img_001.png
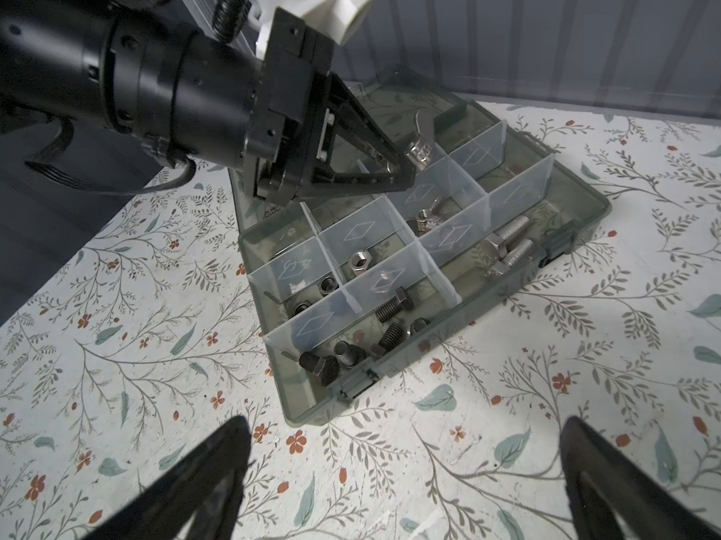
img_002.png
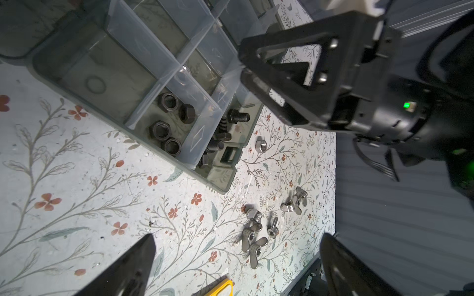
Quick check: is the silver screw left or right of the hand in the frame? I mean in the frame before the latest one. right
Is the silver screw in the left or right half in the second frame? right
